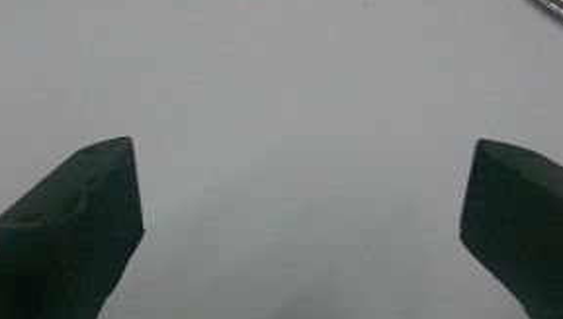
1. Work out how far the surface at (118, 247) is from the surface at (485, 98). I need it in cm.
About 17.4 cm, straight-line.
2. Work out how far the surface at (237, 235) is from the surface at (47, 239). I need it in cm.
About 8.8 cm, straight-line.
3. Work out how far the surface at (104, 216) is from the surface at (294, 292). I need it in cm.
About 7.4 cm, straight-line.
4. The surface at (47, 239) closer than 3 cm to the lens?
no
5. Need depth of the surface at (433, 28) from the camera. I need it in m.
0.233 m.
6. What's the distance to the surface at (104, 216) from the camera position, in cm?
8.0 cm, roughly.
